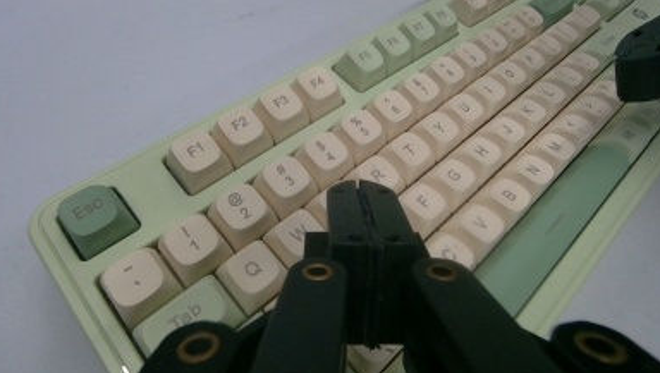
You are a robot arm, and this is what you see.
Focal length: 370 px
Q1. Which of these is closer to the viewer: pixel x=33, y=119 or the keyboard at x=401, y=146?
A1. the keyboard at x=401, y=146

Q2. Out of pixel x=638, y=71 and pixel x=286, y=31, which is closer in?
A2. pixel x=638, y=71

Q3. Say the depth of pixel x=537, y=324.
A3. 12.2 cm

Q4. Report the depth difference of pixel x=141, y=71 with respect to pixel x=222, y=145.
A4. 6.6 cm

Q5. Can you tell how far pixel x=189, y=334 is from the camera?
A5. 5.9 cm

